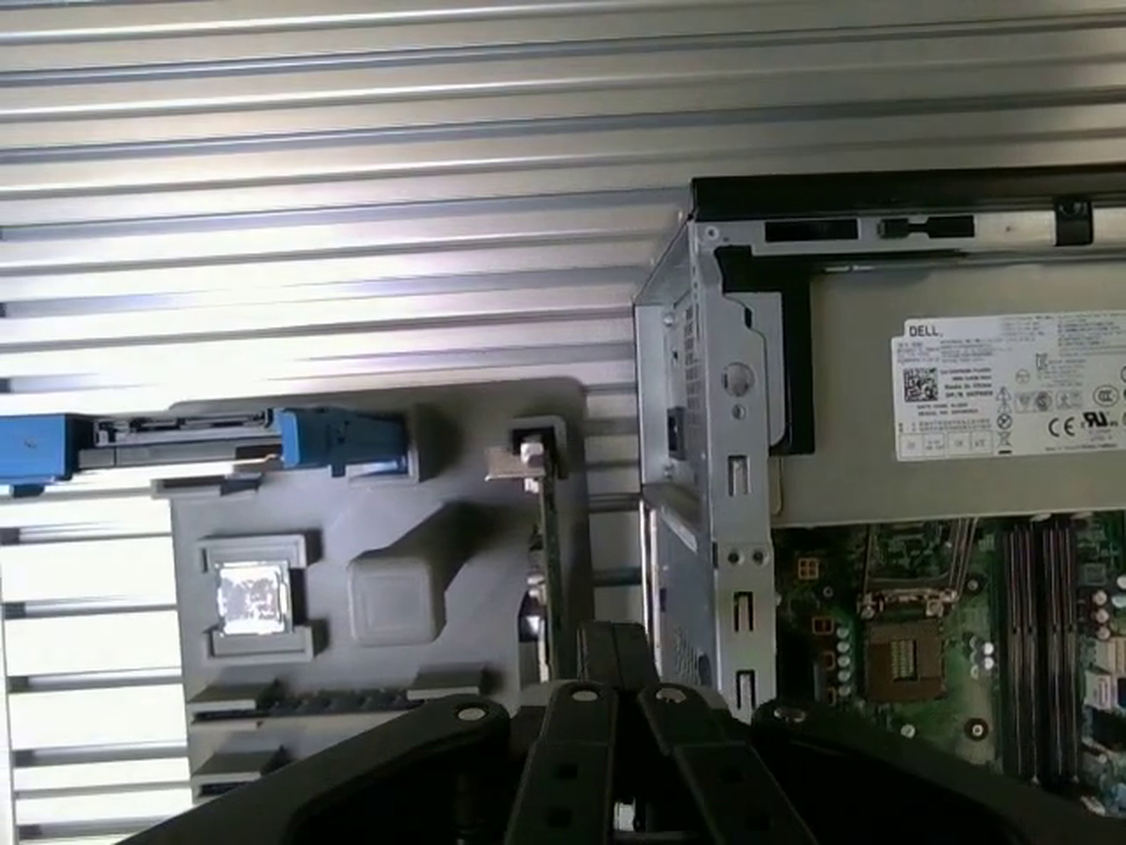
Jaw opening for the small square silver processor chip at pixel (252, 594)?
0.036 metres
